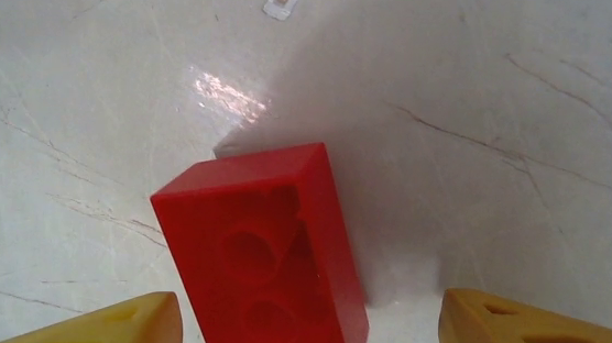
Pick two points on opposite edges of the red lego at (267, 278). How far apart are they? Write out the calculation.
Real span ≈ 3.6 cm
Edge pixels: (190, 299), (352, 257)
Span in the image = √((352 − 190)² + (299 − 257)²) = 167 px
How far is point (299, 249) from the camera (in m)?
0.08
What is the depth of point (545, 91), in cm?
8.0
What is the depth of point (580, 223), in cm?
8.6
